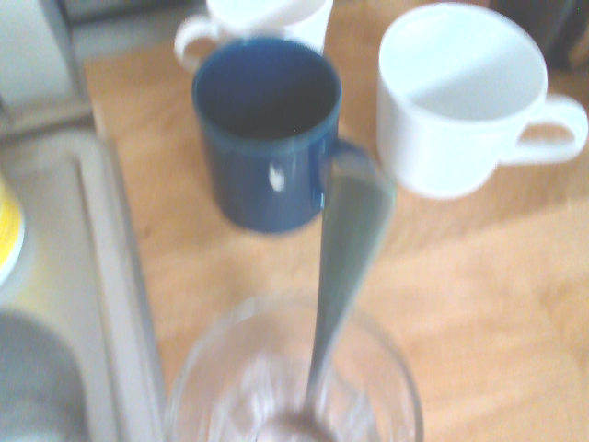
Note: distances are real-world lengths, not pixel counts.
the spot at x=95, y=55 distance from the spot at x=204, y=66 = 29.0 centimetres
the spot at x=394, y=47 depth from viewpoint = 35.4 centimetres
the spot at x=8, y=334 distance from lens = 32.5 centimetres
the spot at x=95, y=55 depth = 55.2 centimetres
the spot at x=80, y=299 distance to camera = 33.6 centimetres
line length the spot at x=8, y=334 to the spot at x=529, y=100 = 33.2 centimetres
distance between the spot at x=110, y=110 and the spot at x=394, y=47 = 20.7 centimetres
